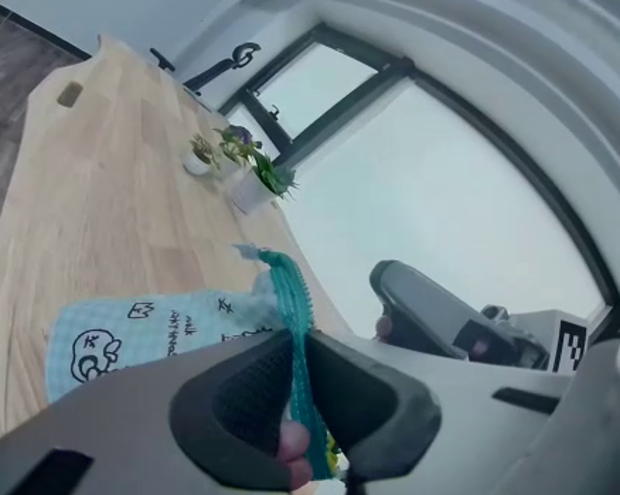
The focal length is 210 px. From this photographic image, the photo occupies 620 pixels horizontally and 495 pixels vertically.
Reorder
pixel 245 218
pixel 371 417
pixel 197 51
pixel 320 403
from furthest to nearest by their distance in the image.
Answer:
pixel 197 51 → pixel 245 218 → pixel 320 403 → pixel 371 417

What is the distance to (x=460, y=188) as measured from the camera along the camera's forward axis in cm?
87.5

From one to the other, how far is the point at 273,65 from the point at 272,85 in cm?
16.9

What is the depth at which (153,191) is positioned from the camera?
29.3 cm

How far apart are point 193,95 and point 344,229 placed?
3.357ft

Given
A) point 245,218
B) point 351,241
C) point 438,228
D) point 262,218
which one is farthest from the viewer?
point 351,241

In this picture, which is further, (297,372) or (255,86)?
(255,86)

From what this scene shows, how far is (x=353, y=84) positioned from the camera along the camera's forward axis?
110.8cm

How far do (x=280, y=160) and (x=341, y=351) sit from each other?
1.213 m

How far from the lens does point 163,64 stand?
1021 mm

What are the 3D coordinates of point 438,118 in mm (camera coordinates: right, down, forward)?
(694, -672, 933)

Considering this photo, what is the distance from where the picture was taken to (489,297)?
78.7 cm

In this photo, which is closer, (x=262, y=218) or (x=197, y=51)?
(x=262, y=218)

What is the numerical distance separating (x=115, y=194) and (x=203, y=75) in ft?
4.337

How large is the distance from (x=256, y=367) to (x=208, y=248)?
305 millimetres

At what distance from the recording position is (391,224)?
0.995 meters

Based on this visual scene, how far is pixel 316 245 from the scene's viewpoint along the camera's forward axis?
113.8cm

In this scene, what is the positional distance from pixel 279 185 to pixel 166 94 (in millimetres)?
577

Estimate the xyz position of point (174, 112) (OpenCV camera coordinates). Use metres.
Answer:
(-0.427, -0.426, 0.524)

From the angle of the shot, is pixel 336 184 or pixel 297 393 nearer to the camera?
pixel 297 393

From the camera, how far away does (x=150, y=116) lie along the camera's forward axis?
1.300 feet

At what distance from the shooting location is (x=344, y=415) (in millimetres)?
84

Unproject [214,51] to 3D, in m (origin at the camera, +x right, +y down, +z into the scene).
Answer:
(-0.808, -1.689, 1.302)
